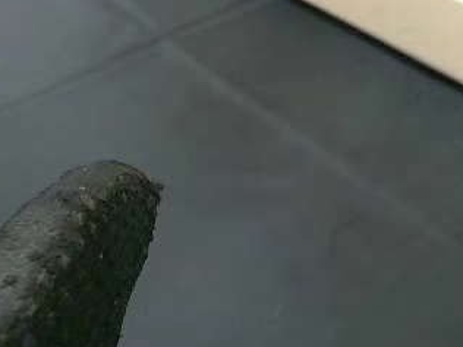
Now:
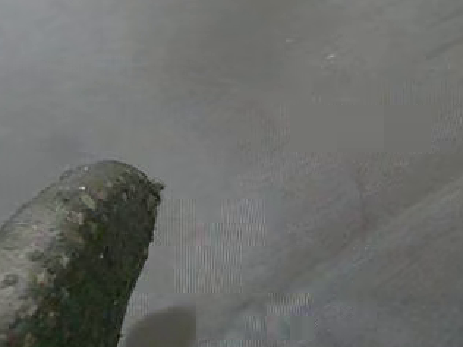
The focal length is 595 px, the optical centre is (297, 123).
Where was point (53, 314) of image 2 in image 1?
on the gripper
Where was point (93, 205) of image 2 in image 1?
on the gripper
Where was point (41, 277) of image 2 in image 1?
on the gripper
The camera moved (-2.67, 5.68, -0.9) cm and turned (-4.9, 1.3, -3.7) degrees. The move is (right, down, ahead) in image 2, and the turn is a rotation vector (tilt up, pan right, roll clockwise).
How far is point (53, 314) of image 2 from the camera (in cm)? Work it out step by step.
Same point in image 1: it moves with the camera, so can't triangulate
Depth by eye ~ 6.5 cm
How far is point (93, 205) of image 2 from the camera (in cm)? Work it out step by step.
Same point in image 1: it moves with the camera, so can't triangulate
Depth by eye ~ 7.9 cm
